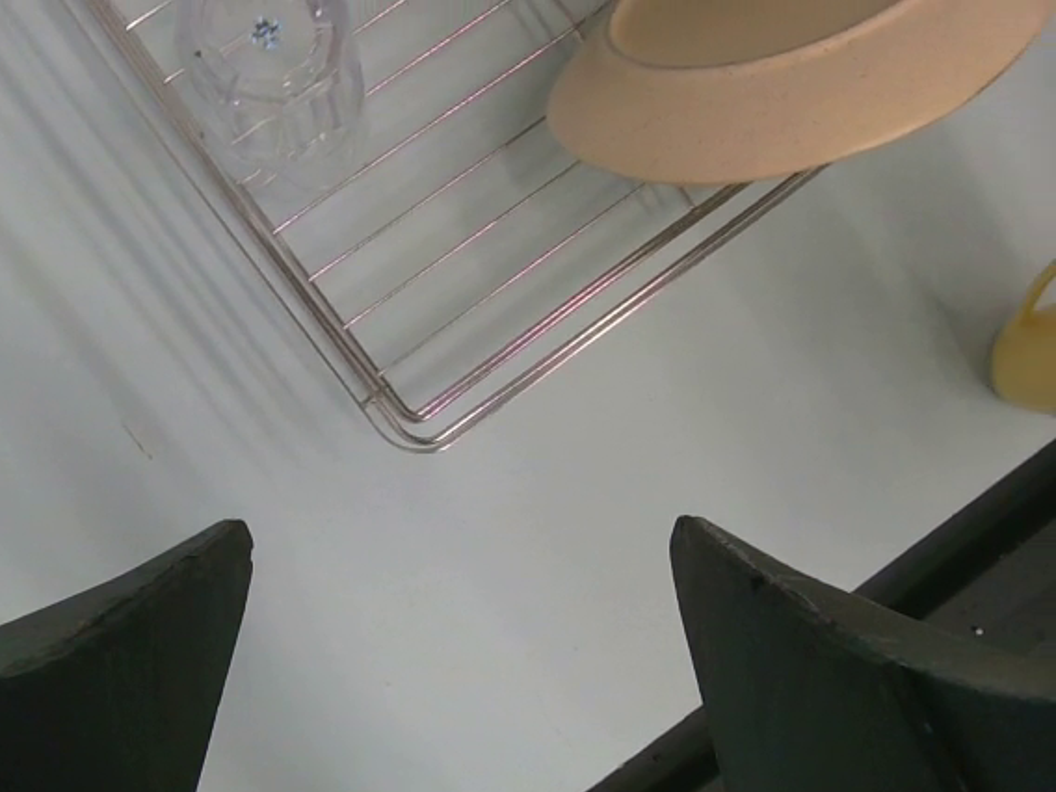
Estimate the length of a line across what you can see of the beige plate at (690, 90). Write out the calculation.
Physical size ≈ 17.0 cm
Edges: (554, 91), (978, 91)
Size in the image = 978 - 554 = 424 px
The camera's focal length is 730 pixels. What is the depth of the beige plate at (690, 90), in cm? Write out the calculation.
Depth = focal length · physical size / size in the image = 730 · 17.0 / 424 = 29.3 cm
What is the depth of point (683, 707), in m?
0.43
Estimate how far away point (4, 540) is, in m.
0.37
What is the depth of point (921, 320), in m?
0.44
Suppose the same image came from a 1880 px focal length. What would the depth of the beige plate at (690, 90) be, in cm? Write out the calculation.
Depth = focal length · physical size / size in the image = 1880 · 17.0 / 424 = 75.4 cm
